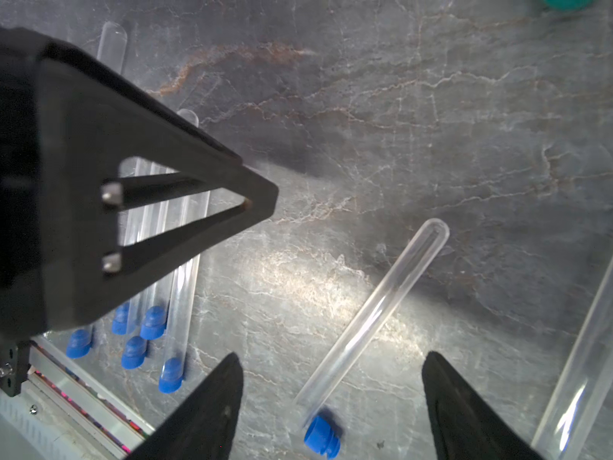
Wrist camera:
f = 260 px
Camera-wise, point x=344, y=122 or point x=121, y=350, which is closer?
Point x=344, y=122

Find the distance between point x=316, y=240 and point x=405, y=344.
76 millimetres

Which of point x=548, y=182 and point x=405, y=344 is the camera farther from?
Point x=405, y=344

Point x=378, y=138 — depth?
137 millimetres

